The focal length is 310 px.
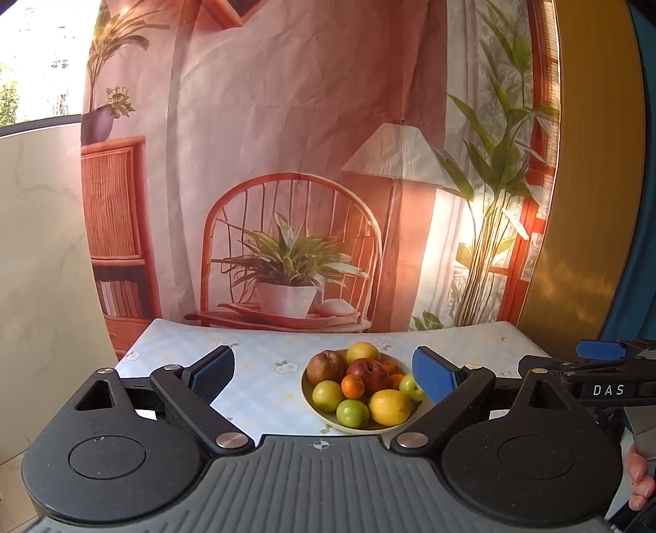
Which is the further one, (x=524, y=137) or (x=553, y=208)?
(x=553, y=208)

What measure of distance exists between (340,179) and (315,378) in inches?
15.41

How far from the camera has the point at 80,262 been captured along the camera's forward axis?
731 mm

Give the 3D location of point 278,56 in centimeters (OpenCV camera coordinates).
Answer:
(-8.7, -44.3, 49.5)

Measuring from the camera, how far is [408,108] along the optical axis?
55.6cm

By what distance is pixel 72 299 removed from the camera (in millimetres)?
727

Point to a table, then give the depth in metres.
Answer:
[263,369], 0.510 metres

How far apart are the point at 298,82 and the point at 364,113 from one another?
149mm

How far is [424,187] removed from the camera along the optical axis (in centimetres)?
63.3

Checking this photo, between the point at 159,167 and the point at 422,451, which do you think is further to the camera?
the point at 159,167

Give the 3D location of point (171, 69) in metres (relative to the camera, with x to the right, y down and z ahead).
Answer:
(-0.313, -0.435, 0.475)

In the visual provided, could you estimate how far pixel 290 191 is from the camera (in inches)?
24.01

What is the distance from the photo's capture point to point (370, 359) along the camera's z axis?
1.512 ft

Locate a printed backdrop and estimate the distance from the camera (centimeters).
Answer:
[287,143], 57.0 centimeters

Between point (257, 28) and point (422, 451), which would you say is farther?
point (257, 28)

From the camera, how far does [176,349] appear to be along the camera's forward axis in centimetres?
53.2

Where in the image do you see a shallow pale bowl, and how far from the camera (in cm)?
(329, 417), 40.6 cm

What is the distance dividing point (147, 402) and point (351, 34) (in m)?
0.69

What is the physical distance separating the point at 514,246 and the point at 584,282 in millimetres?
281

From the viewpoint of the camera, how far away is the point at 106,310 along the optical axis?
0.67 meters
